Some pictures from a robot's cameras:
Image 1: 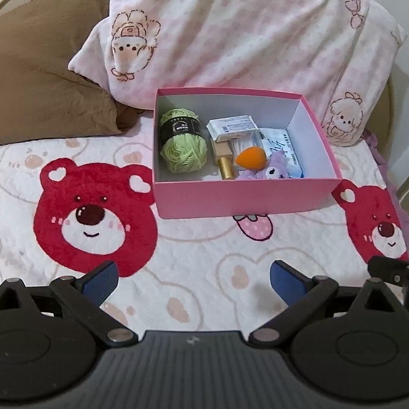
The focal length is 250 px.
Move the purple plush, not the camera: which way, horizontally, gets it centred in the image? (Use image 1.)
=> left
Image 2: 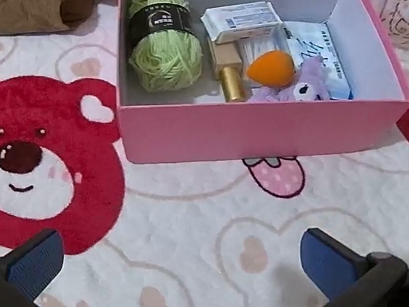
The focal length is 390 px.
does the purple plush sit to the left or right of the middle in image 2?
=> right
